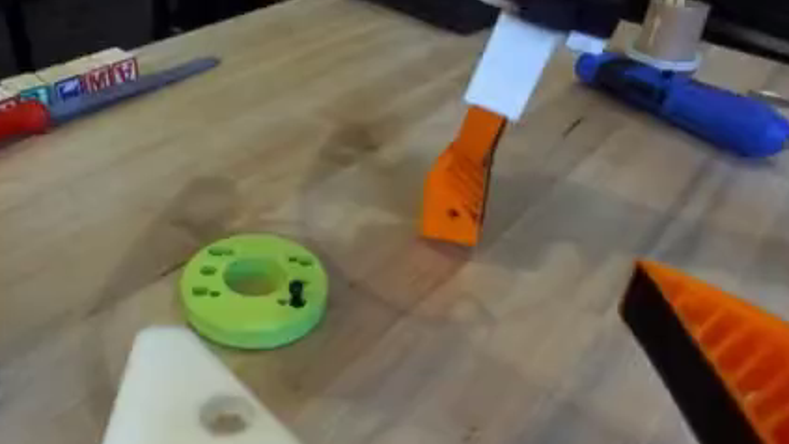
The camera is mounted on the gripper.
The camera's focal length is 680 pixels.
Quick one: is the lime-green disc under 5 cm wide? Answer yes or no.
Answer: No
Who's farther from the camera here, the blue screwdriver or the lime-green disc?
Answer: blue screwdriver
